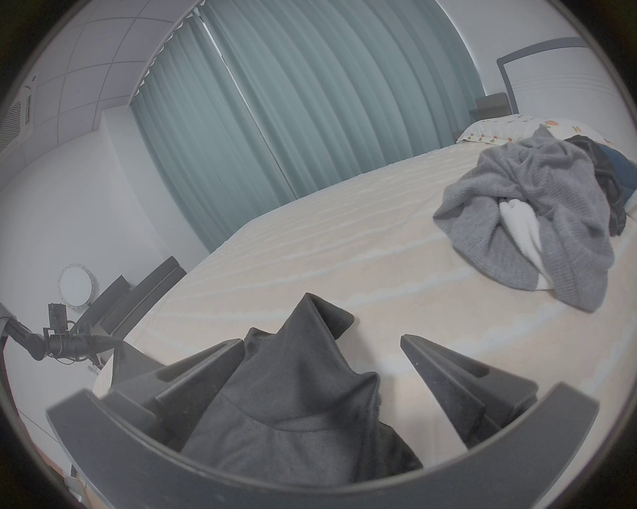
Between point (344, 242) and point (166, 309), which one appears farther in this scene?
point (166, 309)

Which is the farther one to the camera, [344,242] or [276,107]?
[276,107]

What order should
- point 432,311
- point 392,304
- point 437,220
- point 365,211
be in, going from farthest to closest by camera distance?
1. point 365,211
2. point 437,220
3. point 392,304
4. point 432,311

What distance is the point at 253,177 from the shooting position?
1465mm

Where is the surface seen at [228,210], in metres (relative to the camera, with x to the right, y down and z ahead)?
(-1.009, -0.492, 1.768)

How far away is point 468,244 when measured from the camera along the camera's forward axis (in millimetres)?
142

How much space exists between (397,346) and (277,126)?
155.8 centimetres

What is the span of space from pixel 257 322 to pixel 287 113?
1.469m

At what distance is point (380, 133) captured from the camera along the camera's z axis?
101.8 centimetres

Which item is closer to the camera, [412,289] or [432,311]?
[432,311]

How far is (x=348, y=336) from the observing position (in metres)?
0.153

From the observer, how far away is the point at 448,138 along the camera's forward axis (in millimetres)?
904

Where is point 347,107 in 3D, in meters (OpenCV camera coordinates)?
(0.206, -1.033, 0.972)

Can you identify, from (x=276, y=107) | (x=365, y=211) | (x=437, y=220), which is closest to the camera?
(x=437, y=220)

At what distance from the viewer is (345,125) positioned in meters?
1.045

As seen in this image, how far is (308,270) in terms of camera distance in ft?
0.947

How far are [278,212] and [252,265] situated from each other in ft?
2.312

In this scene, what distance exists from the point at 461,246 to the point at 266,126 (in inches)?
61.79

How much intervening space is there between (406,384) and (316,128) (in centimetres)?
144.8

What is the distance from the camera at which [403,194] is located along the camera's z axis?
0.384 metres

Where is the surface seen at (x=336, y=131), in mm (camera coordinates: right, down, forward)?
(134, -896, 1087)

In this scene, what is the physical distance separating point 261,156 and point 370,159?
2.982 ft

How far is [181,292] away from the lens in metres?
0.584
